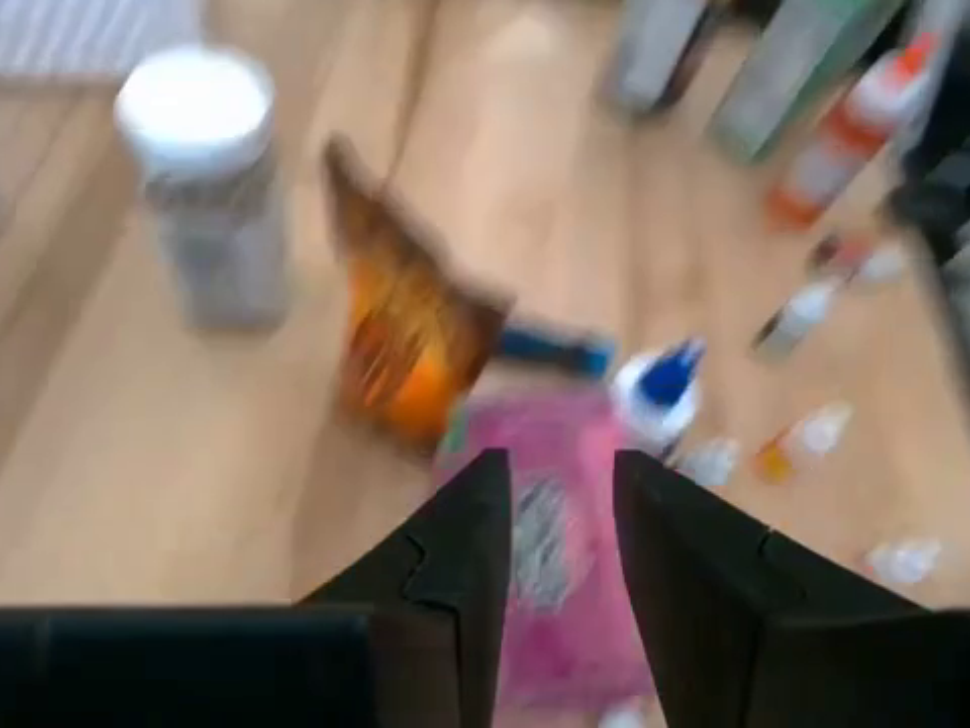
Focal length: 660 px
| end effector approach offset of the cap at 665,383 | 8.5 centimetres. |
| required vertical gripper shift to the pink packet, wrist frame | 5.8 centimetres down. |
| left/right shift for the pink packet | 0.5 centimetres right. |
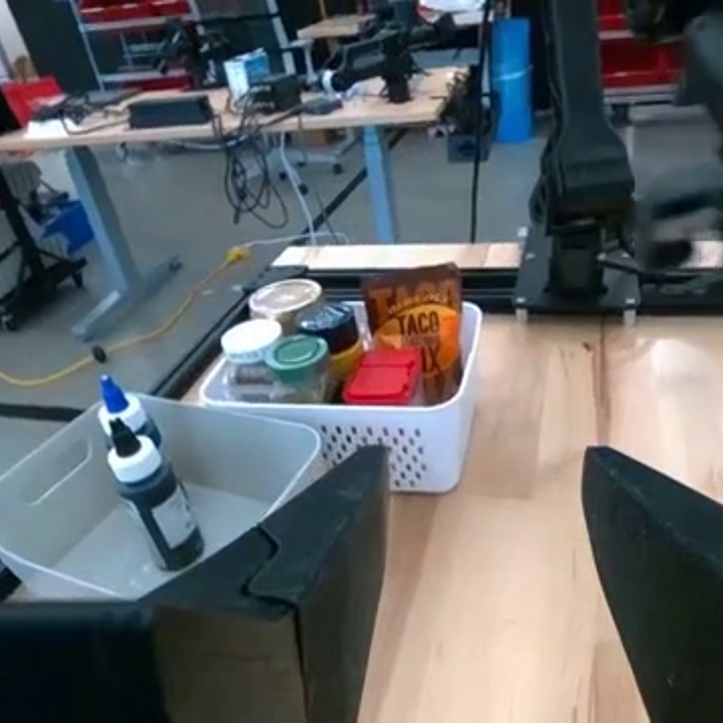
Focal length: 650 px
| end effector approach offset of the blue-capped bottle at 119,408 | 29.4 centimetres. |
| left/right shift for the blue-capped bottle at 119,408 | 21.6 centimetres left. |
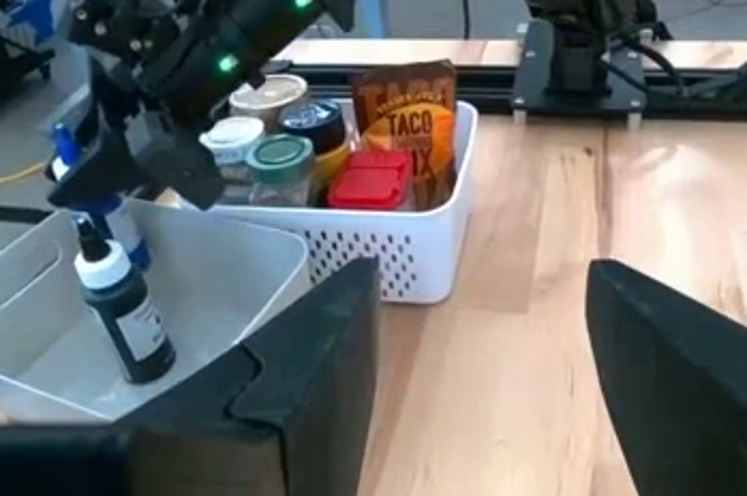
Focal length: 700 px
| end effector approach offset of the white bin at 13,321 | 28.1 centimetres. |
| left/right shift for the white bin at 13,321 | 27.3 centimetres left. |
